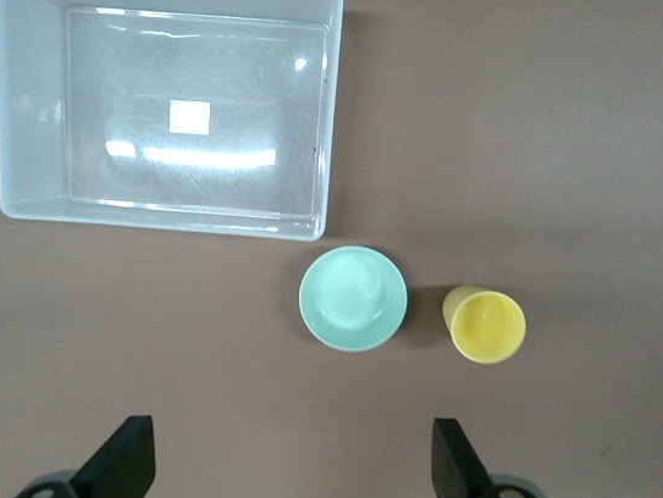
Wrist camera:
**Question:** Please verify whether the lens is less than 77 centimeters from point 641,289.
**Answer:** Yes.

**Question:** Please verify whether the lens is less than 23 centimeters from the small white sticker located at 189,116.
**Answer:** No.

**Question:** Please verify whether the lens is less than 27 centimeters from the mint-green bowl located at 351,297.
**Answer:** No.

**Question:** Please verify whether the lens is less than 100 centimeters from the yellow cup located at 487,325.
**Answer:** Yes.

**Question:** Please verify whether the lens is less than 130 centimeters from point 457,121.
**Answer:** Yes.

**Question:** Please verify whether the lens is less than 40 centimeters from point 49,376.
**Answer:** No.

